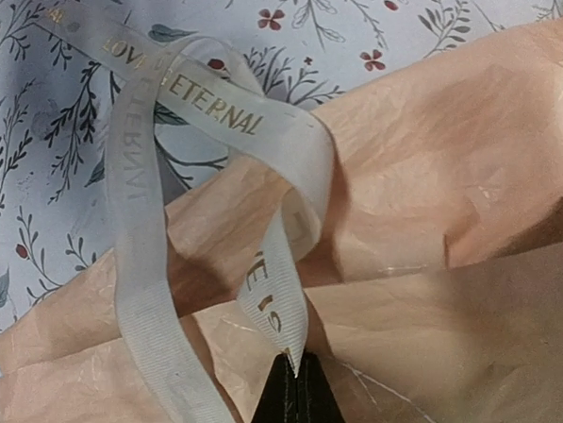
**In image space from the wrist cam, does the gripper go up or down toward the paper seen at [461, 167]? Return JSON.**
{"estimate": "up"}

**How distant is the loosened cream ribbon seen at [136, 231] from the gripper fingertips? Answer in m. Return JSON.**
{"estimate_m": 0.081}

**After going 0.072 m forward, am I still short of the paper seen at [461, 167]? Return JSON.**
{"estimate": false}

